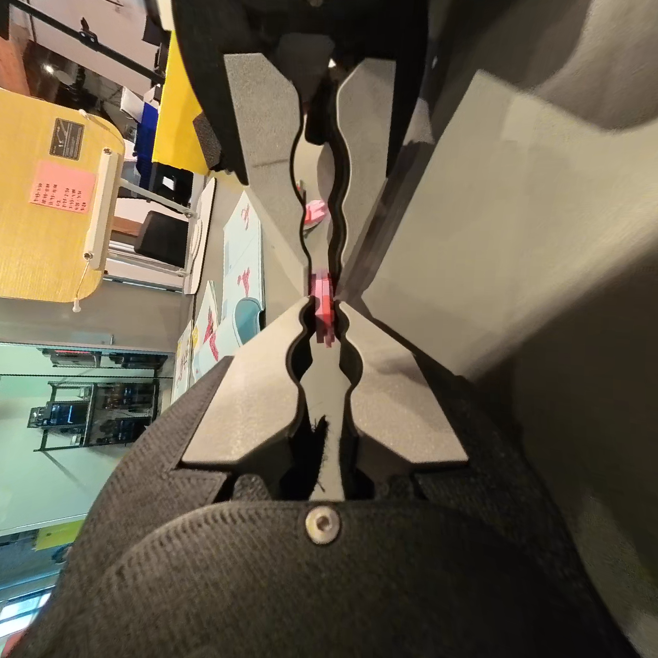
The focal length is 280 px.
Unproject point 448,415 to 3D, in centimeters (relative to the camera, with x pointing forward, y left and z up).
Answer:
(7.6, -3.2, -2.3)

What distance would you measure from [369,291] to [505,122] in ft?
0.290

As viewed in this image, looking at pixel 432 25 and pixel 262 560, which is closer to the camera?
pixel 262 560

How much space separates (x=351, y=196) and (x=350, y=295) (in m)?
0.057

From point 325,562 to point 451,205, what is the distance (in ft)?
0.436

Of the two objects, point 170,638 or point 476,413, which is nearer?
point 170,638

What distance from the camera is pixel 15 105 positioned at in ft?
1.537

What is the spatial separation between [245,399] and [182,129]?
0.626m

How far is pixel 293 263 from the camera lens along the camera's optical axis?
0.143 meters

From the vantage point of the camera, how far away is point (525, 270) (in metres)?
0.098

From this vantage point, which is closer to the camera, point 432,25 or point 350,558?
point 350,558

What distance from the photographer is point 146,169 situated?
87.61 inches

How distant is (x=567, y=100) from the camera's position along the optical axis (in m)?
0.095

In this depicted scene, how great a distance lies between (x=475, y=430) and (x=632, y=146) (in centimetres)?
9.1

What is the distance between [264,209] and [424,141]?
87 mm

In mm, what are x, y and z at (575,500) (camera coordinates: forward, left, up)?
(80, -69, -48)

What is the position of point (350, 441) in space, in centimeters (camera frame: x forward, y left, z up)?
(15.4, -1.2, -6.1)

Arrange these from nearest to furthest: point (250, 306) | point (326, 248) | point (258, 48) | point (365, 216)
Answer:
point (258, 48) → point (365, 216) → point (326, 248) → point (250, 306)

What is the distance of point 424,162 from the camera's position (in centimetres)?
14.0

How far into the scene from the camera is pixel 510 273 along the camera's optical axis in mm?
102

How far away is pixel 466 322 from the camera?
0.369ft

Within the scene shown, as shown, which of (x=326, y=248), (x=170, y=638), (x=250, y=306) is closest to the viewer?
(x=170, y=638)

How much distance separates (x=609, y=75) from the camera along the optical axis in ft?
0.286
